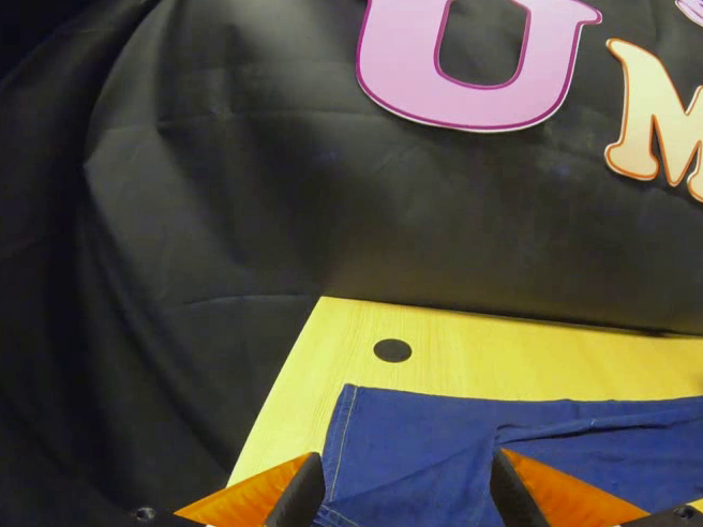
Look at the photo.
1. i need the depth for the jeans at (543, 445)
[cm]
About 28.6 cm.
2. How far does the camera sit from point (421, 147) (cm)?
About 45.8 cm.
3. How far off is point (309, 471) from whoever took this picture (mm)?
About 116 mm.
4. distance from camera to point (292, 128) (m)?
About 0.464 m.
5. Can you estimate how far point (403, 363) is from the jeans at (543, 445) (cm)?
About 22.7 cm.
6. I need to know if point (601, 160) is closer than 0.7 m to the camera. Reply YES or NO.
YES.
